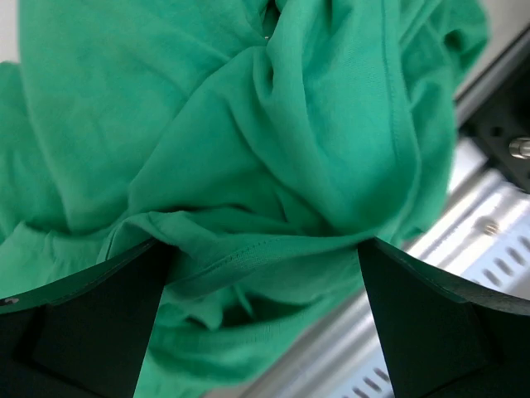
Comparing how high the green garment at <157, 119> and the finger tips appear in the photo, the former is higher.
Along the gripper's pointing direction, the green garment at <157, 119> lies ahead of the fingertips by 41 millimetres.
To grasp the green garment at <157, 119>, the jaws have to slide left.
